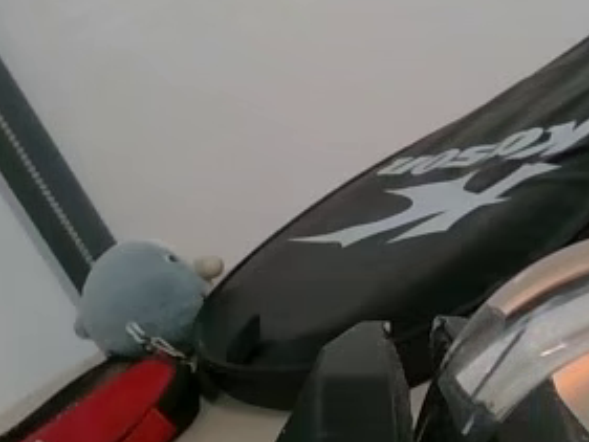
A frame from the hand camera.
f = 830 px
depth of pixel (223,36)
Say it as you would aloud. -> thirty-one inches
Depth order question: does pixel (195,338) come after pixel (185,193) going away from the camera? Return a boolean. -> false
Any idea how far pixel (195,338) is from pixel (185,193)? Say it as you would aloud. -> fifteen inches
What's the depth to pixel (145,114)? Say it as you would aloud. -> thirty-one inches
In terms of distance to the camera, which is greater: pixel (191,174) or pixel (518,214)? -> pixel (191,174)
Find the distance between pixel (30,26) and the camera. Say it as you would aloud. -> twenty-nine inches
